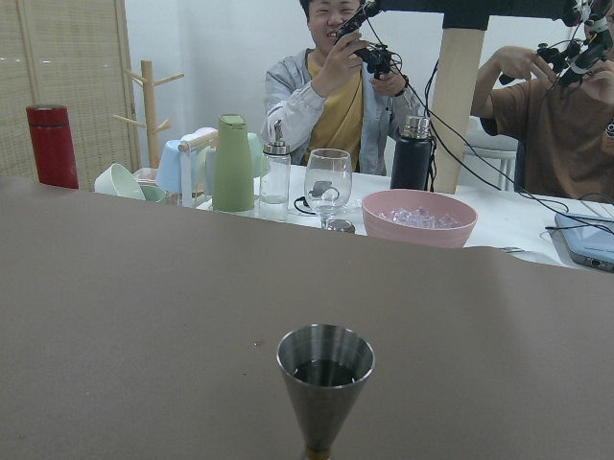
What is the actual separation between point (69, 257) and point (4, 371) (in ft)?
0.66

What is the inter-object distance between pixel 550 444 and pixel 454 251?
0.31 meters

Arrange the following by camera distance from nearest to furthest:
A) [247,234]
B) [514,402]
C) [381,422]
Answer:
[381,422], [514,402], [247,234]

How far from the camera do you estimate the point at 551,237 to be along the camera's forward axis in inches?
36.87

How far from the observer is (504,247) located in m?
0.88

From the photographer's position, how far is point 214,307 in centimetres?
45.0

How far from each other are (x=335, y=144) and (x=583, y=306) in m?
1.04

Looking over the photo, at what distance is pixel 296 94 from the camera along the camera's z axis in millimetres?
1290

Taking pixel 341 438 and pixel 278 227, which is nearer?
pixel 341 438

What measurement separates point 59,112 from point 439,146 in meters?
0.85

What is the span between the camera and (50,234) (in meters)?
0.58

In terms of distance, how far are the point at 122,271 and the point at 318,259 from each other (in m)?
0.23

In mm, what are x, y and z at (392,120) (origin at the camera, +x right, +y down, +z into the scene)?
(270, -356, 1414)

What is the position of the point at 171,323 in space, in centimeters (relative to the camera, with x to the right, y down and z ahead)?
(-12.9, 8.6, 42.1)

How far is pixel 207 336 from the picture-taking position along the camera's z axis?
0.41 meters

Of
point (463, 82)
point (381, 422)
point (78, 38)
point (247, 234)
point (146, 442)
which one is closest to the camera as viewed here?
point (146, 442)

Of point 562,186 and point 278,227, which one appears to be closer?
point 278,227

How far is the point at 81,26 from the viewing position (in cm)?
160.1

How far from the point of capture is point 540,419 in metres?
0.33

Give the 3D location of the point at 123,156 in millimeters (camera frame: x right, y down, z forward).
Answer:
(-801, -330, 1939)

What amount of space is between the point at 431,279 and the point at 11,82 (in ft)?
4.84

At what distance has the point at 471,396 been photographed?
35.2cm

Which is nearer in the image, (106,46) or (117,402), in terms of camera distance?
(117,402)
